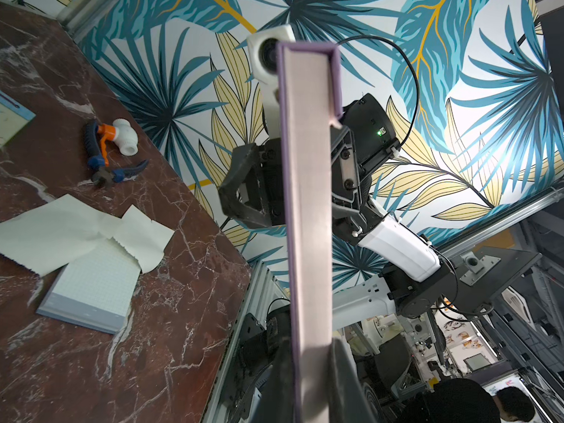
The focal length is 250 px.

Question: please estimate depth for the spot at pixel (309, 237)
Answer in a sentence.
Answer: It's about 7.3 centimetres away.

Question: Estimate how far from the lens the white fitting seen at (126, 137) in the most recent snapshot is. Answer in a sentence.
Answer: I'd say 54.6 centimetres.

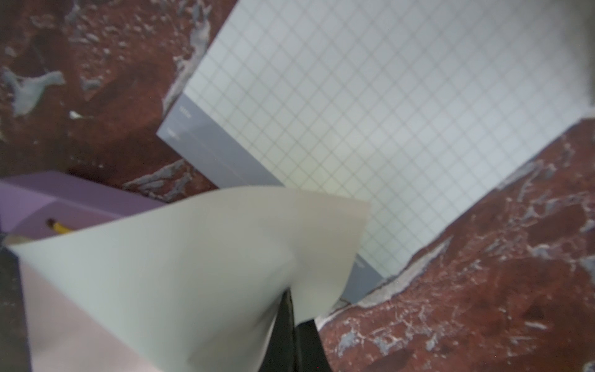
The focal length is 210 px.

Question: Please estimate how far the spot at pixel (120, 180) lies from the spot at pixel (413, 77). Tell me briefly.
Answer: Roughly 11.4 centimetres.

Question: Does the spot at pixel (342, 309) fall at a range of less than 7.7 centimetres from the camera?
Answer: No

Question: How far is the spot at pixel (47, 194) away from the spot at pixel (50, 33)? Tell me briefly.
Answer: Close to 5.2 centimetres.

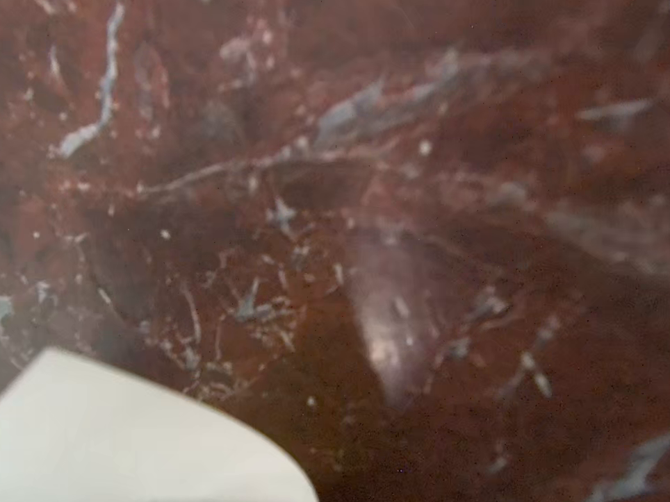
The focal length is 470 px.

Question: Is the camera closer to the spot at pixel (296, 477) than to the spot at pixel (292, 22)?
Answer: No

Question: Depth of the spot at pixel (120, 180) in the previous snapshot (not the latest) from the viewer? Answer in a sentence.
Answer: Its depth is about 8.5 centimetres.

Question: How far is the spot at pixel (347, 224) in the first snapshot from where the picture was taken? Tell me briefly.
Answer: Around 29.6 centimetres.

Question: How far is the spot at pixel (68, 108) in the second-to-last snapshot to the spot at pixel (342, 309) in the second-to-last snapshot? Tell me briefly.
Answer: Roughly 13.6 centimetres in a straight line.

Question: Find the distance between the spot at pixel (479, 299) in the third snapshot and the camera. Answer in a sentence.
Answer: It's about 6.5 centimetres away.

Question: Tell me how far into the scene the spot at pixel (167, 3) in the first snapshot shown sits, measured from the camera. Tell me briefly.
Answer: Depth: 62.6 centimetres.

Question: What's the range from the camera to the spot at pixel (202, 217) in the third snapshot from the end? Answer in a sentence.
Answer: I'd say 69.3 centimetres.

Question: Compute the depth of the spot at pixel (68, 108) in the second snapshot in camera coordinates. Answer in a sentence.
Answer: I'd say 7.8 centimetres.

